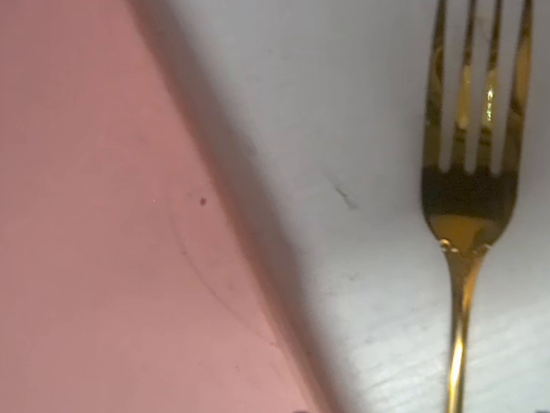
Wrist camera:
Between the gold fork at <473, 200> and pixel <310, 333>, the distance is 6 centimetres.
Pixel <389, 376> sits 14 centimetres from the camera.
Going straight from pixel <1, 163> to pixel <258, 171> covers 7 centimetres.
